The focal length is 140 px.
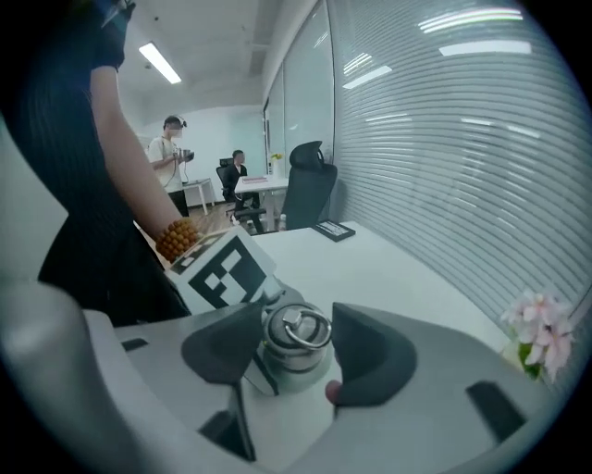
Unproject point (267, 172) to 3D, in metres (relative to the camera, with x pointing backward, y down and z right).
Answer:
(-3.520, -1.667, -0.772)

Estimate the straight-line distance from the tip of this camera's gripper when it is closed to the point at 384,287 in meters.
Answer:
0.291

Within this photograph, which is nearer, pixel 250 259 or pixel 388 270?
pixel 250 259

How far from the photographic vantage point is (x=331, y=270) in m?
0.349

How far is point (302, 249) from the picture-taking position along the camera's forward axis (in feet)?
1.427

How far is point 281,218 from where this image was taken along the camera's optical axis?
1028mm

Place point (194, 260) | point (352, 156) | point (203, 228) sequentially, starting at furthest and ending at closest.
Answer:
point (203, 228) > point (352, 156) > point (194, 260)

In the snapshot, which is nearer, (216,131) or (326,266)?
(326,266)

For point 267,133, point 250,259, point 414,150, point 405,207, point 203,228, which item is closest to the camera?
point 250,259

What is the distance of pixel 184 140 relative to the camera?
251.1 centimetres

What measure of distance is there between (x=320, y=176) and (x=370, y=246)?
1.551 feet

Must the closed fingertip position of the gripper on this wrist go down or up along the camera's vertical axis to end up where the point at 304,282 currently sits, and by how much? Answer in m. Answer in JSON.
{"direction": "down", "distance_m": 0.059}

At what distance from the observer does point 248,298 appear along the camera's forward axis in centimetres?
11.1

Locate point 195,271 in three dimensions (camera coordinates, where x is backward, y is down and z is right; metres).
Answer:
(-0.081, 0.025, -0.068)

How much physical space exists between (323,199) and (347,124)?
0.406m

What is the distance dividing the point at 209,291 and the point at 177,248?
0.094 m

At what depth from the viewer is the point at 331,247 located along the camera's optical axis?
442 millimetres

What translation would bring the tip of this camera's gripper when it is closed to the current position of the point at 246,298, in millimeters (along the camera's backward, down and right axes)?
(-3, 2, -36)

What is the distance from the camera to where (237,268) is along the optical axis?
0.349ft

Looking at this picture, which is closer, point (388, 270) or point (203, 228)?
point (388, 270)

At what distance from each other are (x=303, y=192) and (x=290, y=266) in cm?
60.9

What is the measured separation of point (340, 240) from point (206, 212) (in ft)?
11.111

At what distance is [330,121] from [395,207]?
0.601m

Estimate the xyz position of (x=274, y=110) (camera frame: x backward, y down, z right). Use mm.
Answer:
(-1770, -1971, -354)

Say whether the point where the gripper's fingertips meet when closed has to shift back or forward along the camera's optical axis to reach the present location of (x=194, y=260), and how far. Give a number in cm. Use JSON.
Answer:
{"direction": "back", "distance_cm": 2.3}

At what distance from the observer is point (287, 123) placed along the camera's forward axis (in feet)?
4.390

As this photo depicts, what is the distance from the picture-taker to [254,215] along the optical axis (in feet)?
3.463
